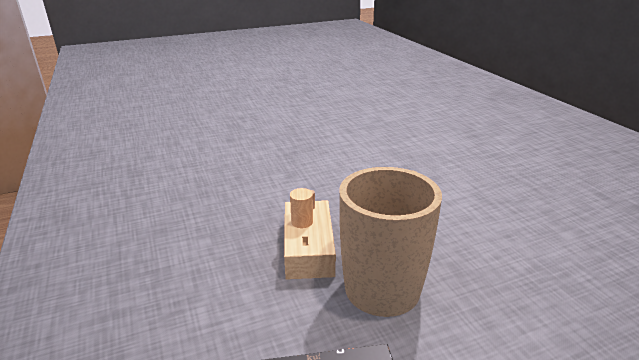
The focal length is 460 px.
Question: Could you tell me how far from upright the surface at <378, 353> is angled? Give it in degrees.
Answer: 90

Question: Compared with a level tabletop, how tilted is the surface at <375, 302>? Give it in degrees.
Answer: 84

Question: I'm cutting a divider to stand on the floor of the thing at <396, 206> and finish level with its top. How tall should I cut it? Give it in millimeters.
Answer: 85

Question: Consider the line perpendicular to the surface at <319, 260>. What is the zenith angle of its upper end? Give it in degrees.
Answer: 89

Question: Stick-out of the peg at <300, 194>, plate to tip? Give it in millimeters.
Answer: 29

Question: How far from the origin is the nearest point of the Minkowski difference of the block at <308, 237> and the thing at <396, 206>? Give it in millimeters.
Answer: 7

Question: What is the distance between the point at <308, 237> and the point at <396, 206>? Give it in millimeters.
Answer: 79

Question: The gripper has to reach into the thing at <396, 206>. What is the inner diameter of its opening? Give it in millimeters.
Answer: 61

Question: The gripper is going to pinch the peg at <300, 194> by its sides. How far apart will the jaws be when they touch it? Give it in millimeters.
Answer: 19

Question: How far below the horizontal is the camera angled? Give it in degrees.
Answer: 30

